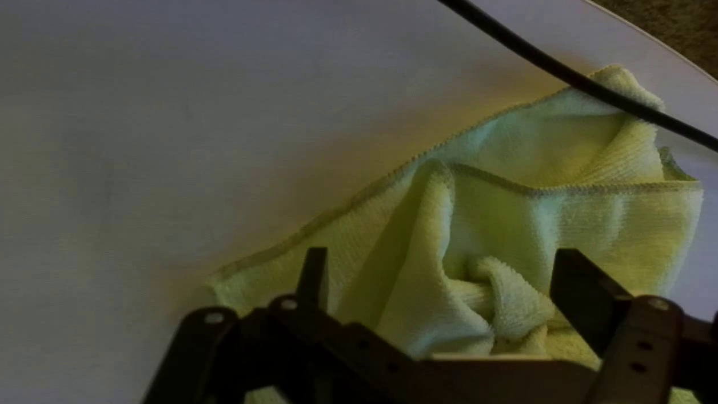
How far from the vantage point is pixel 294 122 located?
0.595 feet

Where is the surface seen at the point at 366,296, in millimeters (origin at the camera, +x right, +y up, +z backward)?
(3, -44, -194)

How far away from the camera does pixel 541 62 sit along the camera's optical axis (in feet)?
0.632

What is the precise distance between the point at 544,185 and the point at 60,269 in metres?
0.212

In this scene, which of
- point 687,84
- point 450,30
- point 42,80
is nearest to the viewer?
point 42,80

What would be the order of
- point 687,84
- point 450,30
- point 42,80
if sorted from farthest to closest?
point 687,84
point 450,30
point 42,80

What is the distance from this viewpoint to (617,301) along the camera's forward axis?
0.123m

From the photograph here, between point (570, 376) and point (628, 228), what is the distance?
5.25 inches

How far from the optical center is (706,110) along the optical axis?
219 millimetres

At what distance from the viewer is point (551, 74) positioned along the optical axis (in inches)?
7.73

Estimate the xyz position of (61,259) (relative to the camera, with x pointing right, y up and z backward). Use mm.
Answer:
(-120, -23, -170)

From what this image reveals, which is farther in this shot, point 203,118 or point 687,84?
point 687,84

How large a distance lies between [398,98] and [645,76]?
13.0 cm

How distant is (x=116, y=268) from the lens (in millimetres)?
175

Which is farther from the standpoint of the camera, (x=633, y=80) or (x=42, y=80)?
(x=633, y=80)

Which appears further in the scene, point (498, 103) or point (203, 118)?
point (498, 103)

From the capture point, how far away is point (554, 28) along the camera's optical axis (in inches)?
7.63

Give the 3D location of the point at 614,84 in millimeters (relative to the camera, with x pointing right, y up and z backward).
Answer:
(121, 56, -197)

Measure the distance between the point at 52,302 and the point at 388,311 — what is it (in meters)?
0.139

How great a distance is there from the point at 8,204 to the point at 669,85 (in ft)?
0.995

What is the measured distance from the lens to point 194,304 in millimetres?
184

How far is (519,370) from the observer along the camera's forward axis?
0.091m

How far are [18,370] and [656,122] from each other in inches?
11.99
